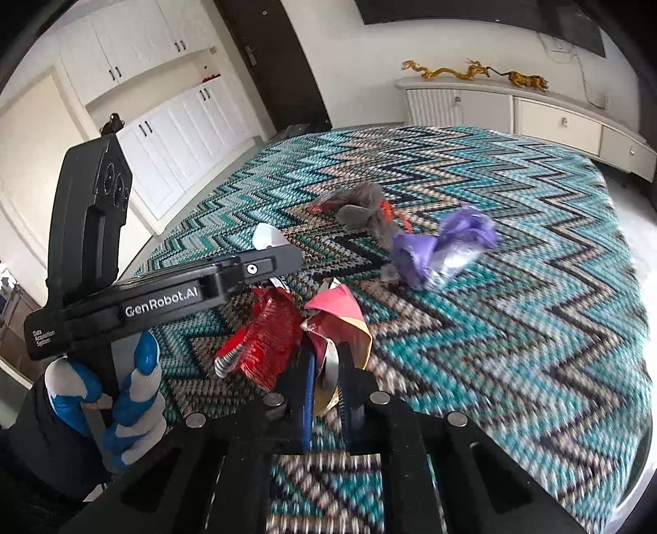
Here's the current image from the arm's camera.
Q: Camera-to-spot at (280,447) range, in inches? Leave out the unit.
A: 2.5
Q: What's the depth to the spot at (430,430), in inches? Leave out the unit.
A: 2.6
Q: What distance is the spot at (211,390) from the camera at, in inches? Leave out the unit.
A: 6.0
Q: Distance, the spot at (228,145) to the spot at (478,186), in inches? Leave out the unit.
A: 100.2
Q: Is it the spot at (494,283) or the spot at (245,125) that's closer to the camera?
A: spot at (494,283)
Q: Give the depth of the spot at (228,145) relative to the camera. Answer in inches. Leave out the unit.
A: 82.2
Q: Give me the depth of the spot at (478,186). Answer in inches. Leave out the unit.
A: 7.6
